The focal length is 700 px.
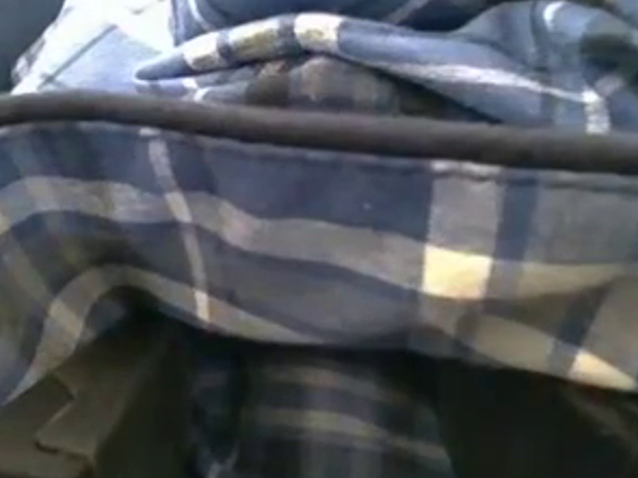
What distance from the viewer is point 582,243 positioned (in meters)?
0.07

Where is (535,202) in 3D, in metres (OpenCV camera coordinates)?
(0.019, -0.003, 0.065)

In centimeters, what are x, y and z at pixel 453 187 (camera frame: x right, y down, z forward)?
(1.2, -0.5, 6.6)

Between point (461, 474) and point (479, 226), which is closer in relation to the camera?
point (479, 226)

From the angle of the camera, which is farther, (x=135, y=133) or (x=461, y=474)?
(x=461, y=474)

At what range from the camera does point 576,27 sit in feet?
0.24

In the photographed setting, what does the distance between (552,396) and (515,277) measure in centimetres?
1.5

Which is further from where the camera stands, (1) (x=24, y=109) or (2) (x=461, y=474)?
(2) (x=461, y=474)

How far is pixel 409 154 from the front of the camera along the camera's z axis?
6.5 centimetres

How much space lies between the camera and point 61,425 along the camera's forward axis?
6.3 cm

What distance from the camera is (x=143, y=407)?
76mm

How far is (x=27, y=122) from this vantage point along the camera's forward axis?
0.227 ft

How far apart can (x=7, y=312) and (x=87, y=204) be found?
0.71 inches

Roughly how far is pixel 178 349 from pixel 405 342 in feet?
0.10

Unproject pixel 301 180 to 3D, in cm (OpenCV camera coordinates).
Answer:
(-0.2, -0.6, 6.8)

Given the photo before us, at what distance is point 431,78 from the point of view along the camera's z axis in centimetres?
7.6

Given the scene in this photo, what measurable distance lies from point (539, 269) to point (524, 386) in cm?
1.8

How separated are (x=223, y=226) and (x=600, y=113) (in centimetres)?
4.0

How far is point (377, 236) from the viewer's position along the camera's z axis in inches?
2.78

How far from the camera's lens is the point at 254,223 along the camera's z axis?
0.236 feet

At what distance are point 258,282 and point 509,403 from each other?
0.105ft
